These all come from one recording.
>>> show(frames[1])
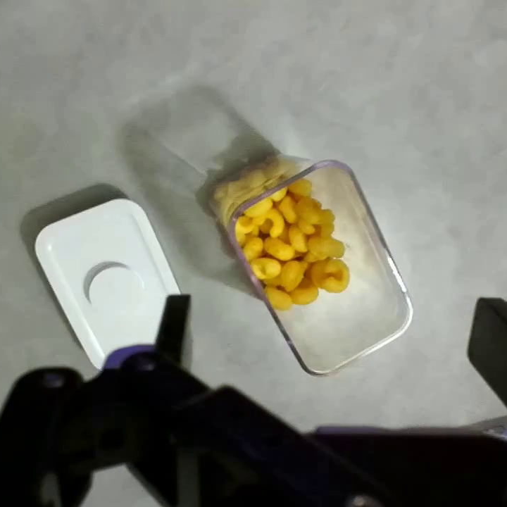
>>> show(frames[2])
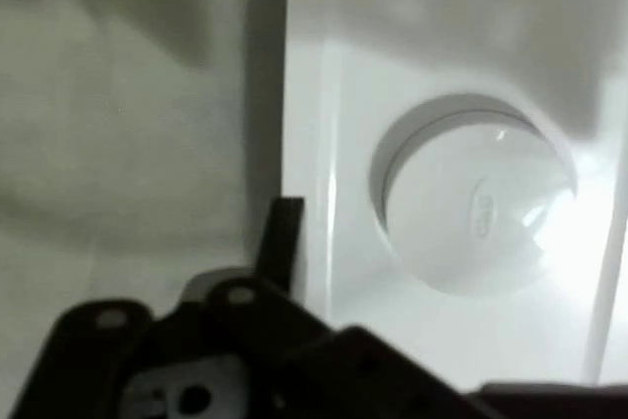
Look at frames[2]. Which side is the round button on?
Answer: right
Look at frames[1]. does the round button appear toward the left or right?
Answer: left
